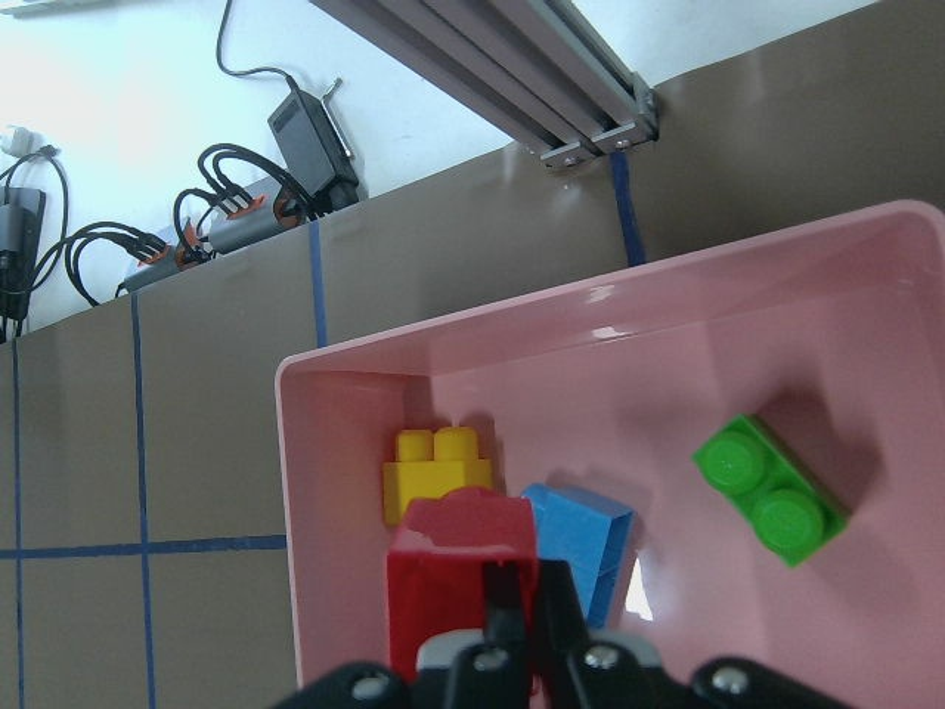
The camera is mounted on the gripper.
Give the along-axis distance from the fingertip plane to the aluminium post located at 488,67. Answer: 15.4 cm
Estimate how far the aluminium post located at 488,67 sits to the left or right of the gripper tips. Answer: left: 0.8 cm
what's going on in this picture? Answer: a black gripper is over a pink bin with red, yellow, blue and green toy blocks, on a brown surface marked with tape, with cables and a metal post behind it.
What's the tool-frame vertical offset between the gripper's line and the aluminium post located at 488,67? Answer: up: 16.8 cm
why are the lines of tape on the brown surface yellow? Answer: they're not yellow, they're blue
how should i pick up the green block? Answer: grip it across its two long sides and lift it straight up so it clears the side of the container.
